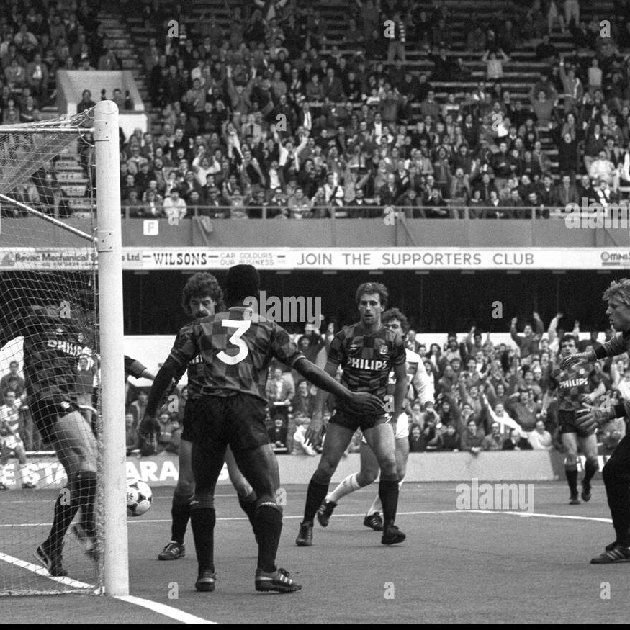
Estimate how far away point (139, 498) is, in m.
10.03
